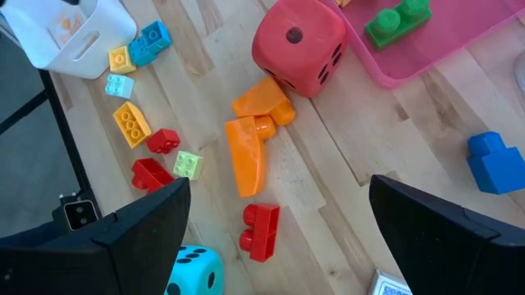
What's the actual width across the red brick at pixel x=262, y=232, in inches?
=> It's about 1.6 inches across.
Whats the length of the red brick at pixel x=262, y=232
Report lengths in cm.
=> 6.7 centimeters, roughly.
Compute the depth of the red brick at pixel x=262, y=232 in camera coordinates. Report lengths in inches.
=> It's about 12.2 inches away.
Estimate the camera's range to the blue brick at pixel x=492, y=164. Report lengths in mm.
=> It's about 253 millimeters away.
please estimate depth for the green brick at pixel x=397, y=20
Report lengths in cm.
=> Approximately 27.9 centimeters.
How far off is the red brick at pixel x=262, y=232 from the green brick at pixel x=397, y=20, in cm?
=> My estimate is 27.6 centimeters.
